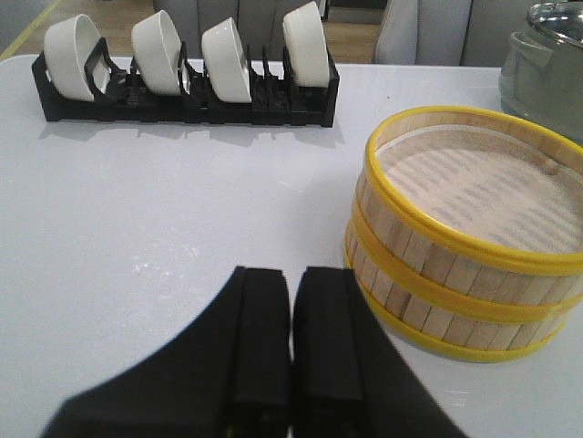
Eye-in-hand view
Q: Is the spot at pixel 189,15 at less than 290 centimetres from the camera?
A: Yes
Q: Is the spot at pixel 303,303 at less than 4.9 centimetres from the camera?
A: No
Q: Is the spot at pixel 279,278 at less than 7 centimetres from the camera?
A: No
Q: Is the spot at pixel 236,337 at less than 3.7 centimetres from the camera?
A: No
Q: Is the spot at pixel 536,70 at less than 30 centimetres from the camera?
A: No
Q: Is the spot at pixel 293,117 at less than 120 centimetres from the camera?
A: Yes
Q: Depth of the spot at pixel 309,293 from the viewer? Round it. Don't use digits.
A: Ten centimetres
